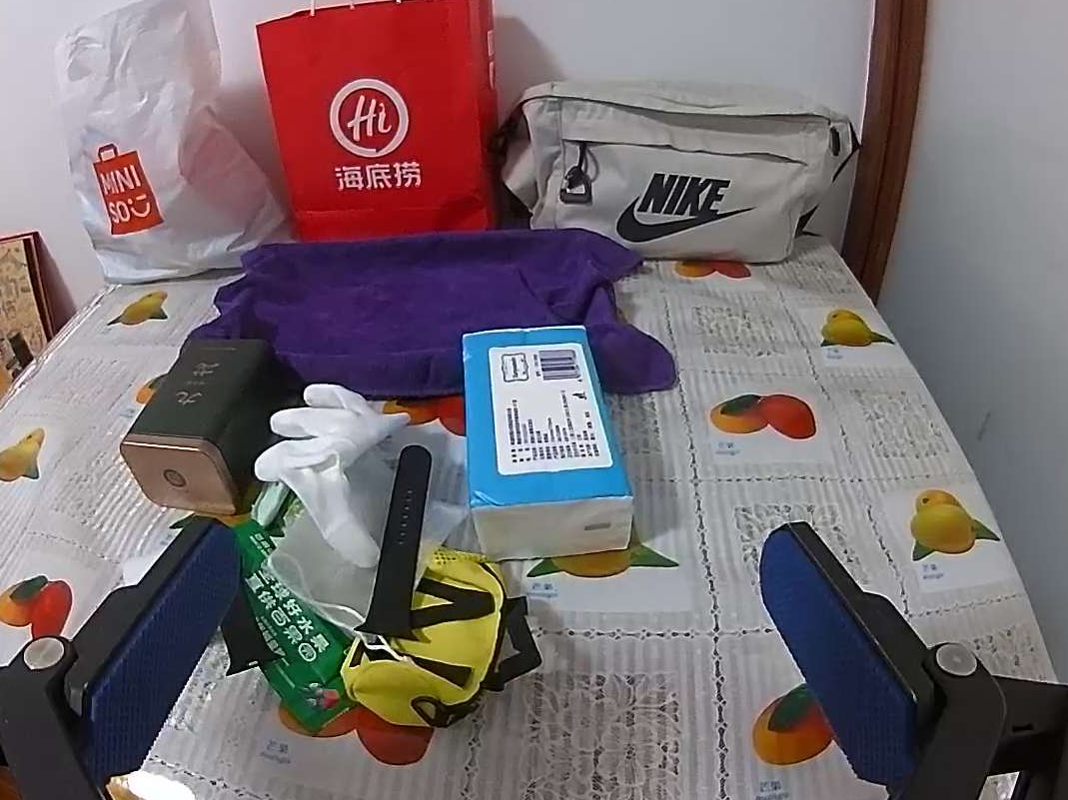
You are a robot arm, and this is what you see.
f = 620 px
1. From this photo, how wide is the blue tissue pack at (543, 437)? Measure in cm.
8.8cm.
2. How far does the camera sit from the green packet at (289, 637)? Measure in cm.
29.4cm.
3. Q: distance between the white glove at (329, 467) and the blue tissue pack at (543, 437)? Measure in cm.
12.5cm.
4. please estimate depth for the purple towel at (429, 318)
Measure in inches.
22.1in.
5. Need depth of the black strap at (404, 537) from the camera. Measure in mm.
337mm.
